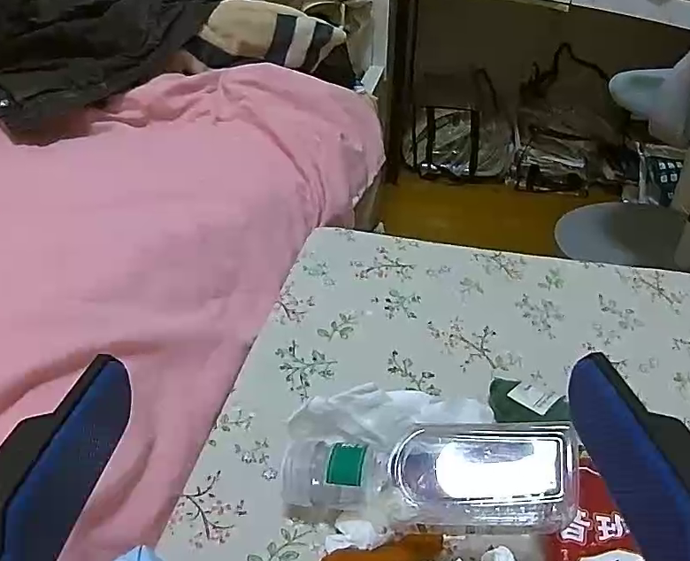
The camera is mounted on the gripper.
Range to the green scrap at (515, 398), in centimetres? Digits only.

36.3

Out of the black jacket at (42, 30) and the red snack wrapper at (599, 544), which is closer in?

red snack wrapper

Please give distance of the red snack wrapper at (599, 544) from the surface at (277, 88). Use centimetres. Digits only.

65.2

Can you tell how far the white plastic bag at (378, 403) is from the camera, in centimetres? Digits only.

31.7

